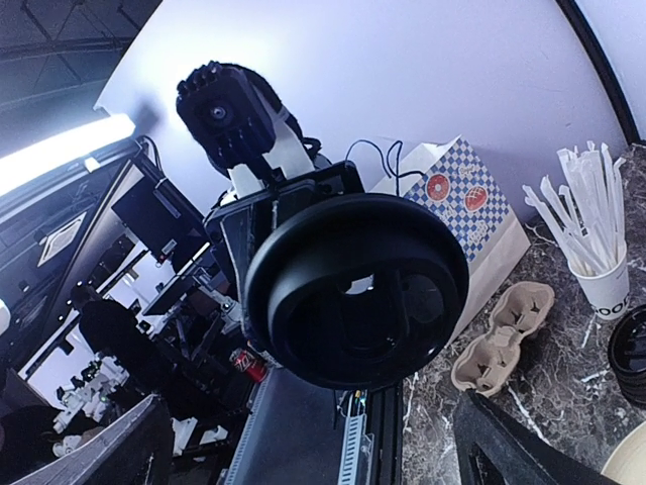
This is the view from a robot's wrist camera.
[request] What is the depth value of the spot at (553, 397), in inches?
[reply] About 14.2 in.
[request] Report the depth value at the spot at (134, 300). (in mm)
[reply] About 3407 mm.
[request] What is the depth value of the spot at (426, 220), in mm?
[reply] About 114 mm.
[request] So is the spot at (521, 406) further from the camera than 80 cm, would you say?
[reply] No.
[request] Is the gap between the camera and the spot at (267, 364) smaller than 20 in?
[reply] No.
